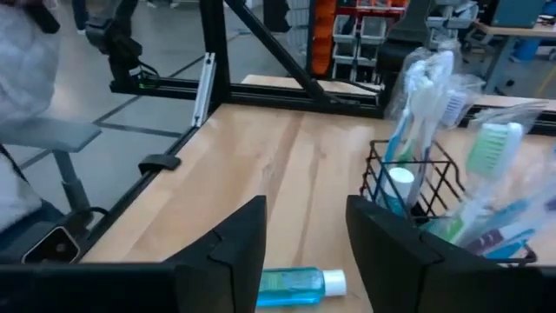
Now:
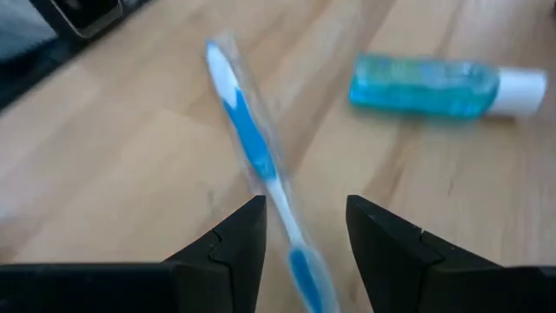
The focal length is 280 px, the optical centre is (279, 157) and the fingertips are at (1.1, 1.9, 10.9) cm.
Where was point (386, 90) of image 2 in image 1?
[269, 295]
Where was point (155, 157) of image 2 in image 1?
out of view
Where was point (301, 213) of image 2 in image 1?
out of view
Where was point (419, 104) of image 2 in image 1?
[287, 301]
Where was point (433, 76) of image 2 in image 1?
[291, 281]
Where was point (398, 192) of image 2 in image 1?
out of view
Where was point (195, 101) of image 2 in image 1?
out of view
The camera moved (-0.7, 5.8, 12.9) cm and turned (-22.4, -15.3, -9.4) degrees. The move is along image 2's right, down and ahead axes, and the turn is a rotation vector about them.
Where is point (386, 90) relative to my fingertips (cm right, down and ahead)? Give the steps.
Match in image 1: (269, 295)
Lens distortion: small
Corrected for the turn = (269, 295) rotated by (22.4, 15.3, 9.4) degrees = (330, 180)
Shift in y = 180 − 90 = 90 px
Pixels from centre = 180 − 157 = 23 px
Depth = (focal length × move down − pixels from centre × move ahead) ÷ shift = (280 × 5.8 − 23 × 12.9) ÷ 90 = (1624 − 296.7) ÷ 90 = 1327.3 ÷ 90 = 14.7 cm
Right of the camera = (x − centre x) × depth ÷ focal length = (386 − 279) × 14.7 ÷ 280 = 5.6 cm
Down from the camera = (y − centre y) × depth ÷ focal length = (90 − 157) × 14.7 ÷ 280 = -3.5 cm
From the fingertips = (right, down, depth) − fingertips = (5.6, -3.5, 14.7) − (1.1, 1.9, 10.9) = (4.5, -5.4, 3.8) cm
Between the fingers? no
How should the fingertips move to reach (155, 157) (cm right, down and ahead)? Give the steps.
Match in image 1: out of view, so can't triangulate
Depth by eye ≈ 15.3 cm
Right of the camera = (x − centre x) × depth ÷ focal length = (155 − 279) × 15.3 ÷ 280 = -6.8 cm
Down from the camera = (y − centre y) × depth ÷ focal length = (157 − 157) × 15.3 ÷ 280 = 0.0 cm
From the fingertips = (right, down, depth) − fingertips = (-6.8, 0.0, 15.3) − (1.1, 1.9, 10.9) = (-7.9, -1.9, 4.4) cm
Between the fingers? no
